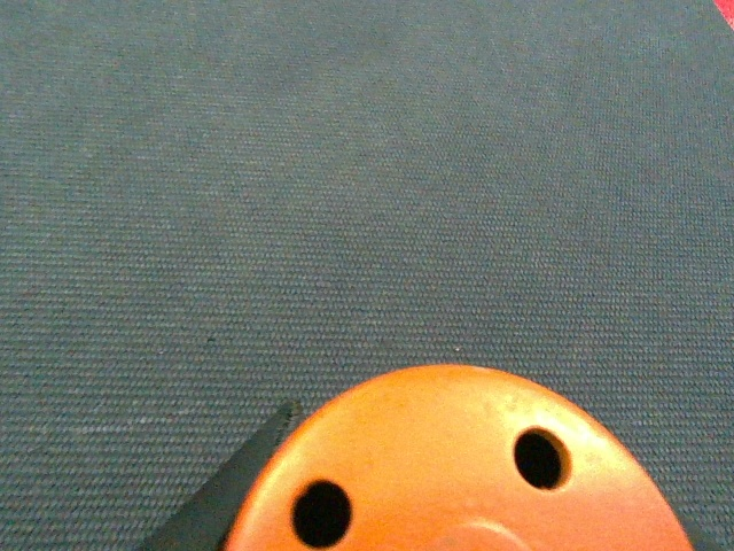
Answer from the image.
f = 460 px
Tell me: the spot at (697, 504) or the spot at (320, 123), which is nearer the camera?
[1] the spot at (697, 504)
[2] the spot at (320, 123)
1

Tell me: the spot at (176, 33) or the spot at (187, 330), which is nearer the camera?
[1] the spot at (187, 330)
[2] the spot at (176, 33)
1

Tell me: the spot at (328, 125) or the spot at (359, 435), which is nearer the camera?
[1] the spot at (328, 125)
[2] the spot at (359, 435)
2

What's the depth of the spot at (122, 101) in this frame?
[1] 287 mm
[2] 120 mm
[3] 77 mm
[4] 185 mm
4

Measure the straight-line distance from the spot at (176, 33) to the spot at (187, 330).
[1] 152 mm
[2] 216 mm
1

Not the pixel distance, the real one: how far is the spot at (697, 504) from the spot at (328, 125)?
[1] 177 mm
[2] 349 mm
1

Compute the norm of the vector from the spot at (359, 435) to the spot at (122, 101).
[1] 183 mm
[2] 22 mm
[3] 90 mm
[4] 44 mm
1

